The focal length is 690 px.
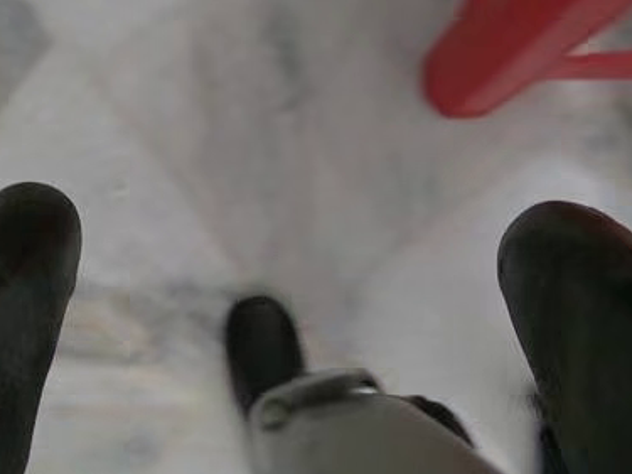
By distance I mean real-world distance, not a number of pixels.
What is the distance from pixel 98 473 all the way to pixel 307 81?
1.366 feet

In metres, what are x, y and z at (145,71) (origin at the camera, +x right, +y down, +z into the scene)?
(-0.166, -0.161, 0.648)

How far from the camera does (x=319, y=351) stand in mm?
649

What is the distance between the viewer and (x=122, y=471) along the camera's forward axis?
0.625m

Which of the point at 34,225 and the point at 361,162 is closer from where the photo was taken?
the point at 34,225

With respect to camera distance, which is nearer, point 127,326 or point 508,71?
point 508,71

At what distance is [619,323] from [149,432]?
60.6cm

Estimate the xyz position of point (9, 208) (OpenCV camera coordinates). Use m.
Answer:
(-0.042, -0.004, 0.090)

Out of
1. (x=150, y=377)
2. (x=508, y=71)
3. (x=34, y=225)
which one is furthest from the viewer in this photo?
(x=150, y=377)

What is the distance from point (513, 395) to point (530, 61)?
307 millimetres

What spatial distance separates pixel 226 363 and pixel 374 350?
138mm

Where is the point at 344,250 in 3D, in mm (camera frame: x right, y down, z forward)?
(25, 12, 656)

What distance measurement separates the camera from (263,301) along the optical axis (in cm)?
63.5

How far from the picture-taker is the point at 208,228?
0.644 m

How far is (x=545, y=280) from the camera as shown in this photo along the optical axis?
0.313 ft

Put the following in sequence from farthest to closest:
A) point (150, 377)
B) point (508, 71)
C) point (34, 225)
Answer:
point (150, 377) → point (508, 71) → point (34, 225)

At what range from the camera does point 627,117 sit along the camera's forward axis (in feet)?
2.288

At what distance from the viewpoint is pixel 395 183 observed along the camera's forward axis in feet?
2.181

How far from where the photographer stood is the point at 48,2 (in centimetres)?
64.2

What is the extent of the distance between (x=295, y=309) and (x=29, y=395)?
1.867ft

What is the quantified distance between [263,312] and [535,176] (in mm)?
291

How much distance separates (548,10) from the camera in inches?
18.84

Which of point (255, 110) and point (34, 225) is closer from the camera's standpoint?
point (34, 225)
